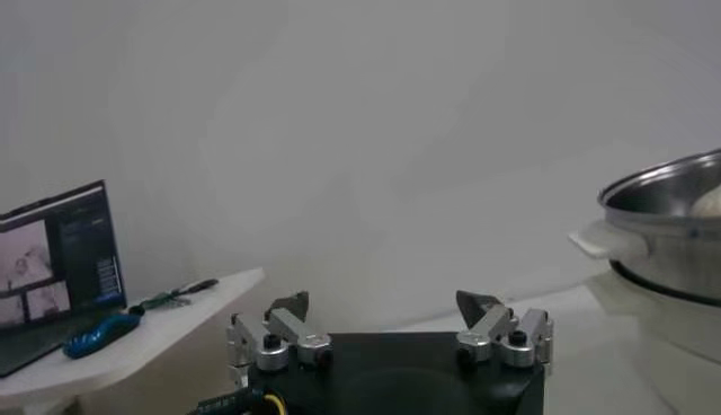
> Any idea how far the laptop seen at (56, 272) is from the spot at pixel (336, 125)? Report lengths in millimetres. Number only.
620
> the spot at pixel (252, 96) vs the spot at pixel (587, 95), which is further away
spot at pixel (252, 96)
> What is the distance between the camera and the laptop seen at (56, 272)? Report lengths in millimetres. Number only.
719
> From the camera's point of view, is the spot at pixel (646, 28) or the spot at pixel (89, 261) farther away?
spot at pixel (89, 261)
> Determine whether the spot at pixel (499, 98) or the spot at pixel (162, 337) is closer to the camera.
spot at pixel (162, 337)
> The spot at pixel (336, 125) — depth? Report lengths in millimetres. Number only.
733
